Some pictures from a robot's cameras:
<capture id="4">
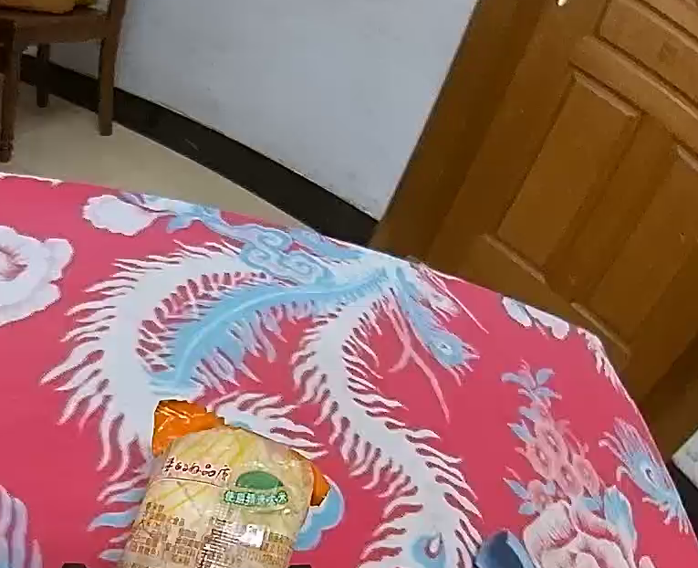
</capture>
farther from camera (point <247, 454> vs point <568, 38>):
Point <568, 38>
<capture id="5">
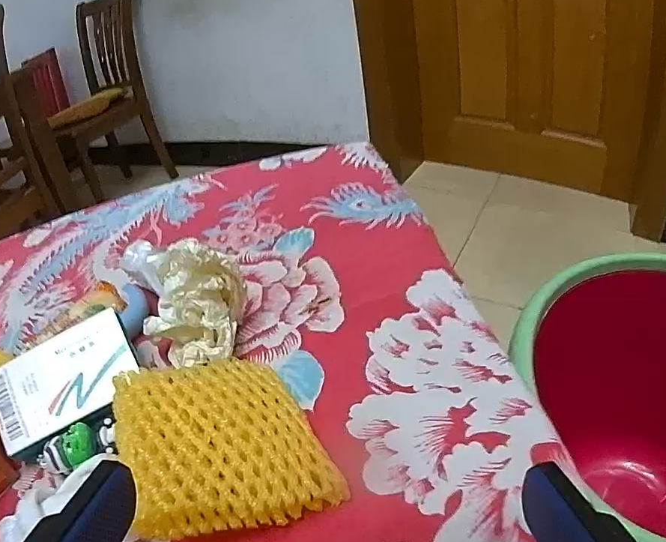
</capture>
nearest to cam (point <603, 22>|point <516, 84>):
Point <603, 22>
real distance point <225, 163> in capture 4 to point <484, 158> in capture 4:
0.75m
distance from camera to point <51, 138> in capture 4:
1.55m
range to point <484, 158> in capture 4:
1.53m
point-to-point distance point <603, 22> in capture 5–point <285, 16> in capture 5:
1.00m
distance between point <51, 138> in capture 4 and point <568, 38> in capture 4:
1.51m
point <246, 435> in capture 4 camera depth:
0.14m
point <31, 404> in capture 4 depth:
0.16m
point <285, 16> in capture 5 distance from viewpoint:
1.38m
